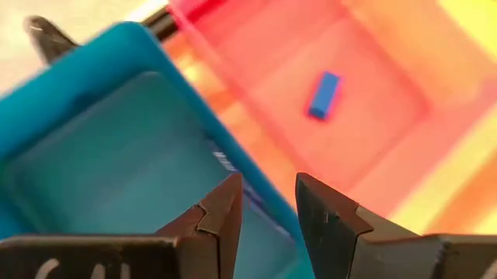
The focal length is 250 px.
If the camera turned toward the blue eraser and badly overshot, from which edge of the view would the blue eraser leave, right or left?
Answer:
Left
Because of the pink bin at pixel x=389, y=132, which side of the frame is the risky lane, right or left?
Answer:
Right
If the image were mirrored left to right before planning, on which side, left or right, would the blue eraser appear?
Answer:
Left
